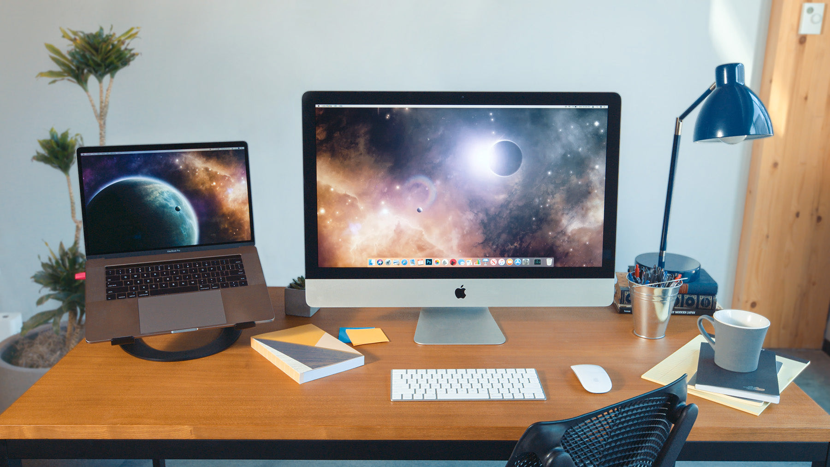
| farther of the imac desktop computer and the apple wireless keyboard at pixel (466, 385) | The imac desktop computer |
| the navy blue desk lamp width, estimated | 0.2 m |
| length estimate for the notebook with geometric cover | 0.2 m |
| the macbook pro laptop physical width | 0.3 m |
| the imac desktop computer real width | 0.6 m |
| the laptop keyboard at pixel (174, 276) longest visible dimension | 0.3 m |
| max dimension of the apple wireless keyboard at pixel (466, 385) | 0.3 m |
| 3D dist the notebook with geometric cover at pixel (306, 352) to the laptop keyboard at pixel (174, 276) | 0.3 m |
